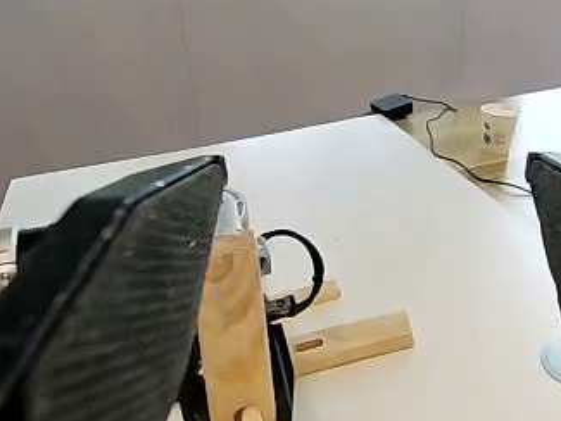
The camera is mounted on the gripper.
Could you estimate how far the spot at (482, 187) is from the camera?
[A] 0.848 meters
[B] 0.525 meters
[A]

Say the depth of the spot at (482, 176).
[A] 0.879 meters
[B] 1.292 meters
[A]

Could you estimate how far the spot at (206, 238) is from the camera?
[A] 0.185 meters
[B] 0.100 meters
[C] 0.340 meters
[B]

Tell me the distance from the camera to the spot at (194, 276).
[A] 0.382 meters
[B] 0.240 meters
[C] 0.151 meters
[D] 0.095 meters
[D]

distance from the spot at (468, 209) to the spot at (482, 187)?
[A] 0.024 meters
[B] 0.104 meters
[C] 0.050 meters
[B]

The spot at (560, 244) or the spot at (468, 209), which one's closer?
[A] the spot at (560, 244)
[B] the spot at (468, 209)
[A]

Tell me how far into the scene the spot at (349, 133) sits, measured from the camera.
[A] 1.540 meters
[B] 3.074 meters
[C] 1.090 meters
[D] 2.175 meters
[C]

What distance is there between the spot at (194, 276) and the spot at (560, 244)?
[A] 0.062 meters
[B] 0.114 meters
[A]

